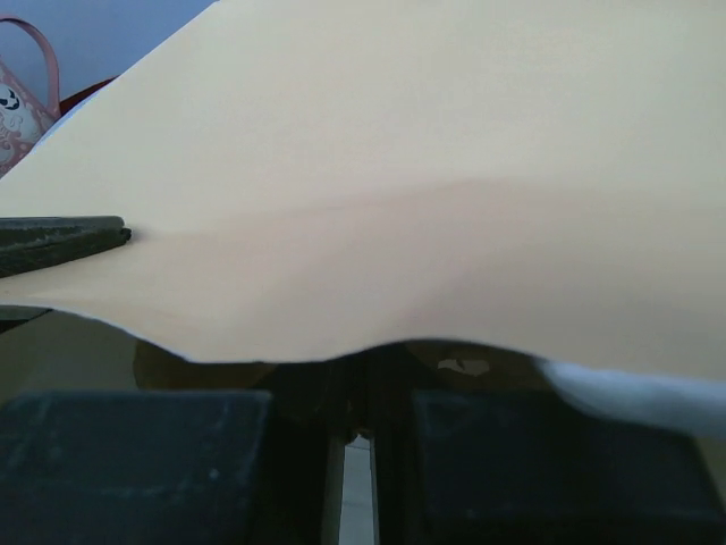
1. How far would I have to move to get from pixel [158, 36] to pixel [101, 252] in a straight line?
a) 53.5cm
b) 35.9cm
a
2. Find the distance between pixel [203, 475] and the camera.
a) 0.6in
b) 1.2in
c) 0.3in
b
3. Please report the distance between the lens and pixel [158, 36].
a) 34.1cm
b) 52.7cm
b
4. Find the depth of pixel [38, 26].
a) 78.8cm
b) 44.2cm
b
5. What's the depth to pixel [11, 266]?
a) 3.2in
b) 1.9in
a
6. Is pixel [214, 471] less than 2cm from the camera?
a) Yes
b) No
b
